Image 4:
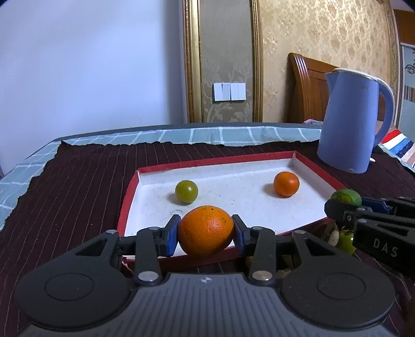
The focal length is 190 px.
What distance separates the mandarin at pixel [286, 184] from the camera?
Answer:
276 mm.
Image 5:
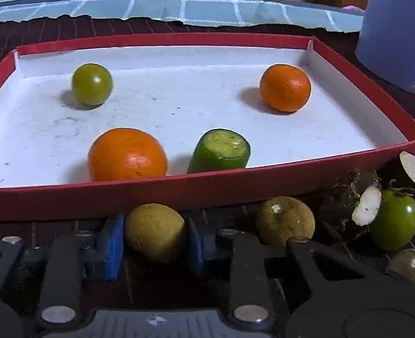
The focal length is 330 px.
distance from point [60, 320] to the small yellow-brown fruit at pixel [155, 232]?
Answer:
76 mm.
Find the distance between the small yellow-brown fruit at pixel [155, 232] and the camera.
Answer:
133 mm.
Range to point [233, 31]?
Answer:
402 mm.
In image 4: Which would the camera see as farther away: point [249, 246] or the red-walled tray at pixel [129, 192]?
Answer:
The red-walled tray at pixel [129, 192].
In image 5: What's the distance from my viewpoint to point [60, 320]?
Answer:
58 mm.
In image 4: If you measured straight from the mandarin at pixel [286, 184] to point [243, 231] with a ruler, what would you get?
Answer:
194 mm.
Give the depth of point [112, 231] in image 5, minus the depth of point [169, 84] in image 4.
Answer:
-755 mm.
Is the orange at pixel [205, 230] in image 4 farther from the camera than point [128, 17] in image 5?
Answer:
No.
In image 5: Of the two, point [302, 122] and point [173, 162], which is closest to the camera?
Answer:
Point [173, 162].
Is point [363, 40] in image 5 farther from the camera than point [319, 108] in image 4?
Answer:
No.
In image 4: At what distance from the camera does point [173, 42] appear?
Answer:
778 mm.
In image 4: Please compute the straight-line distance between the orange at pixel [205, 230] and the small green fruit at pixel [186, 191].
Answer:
160 mm.
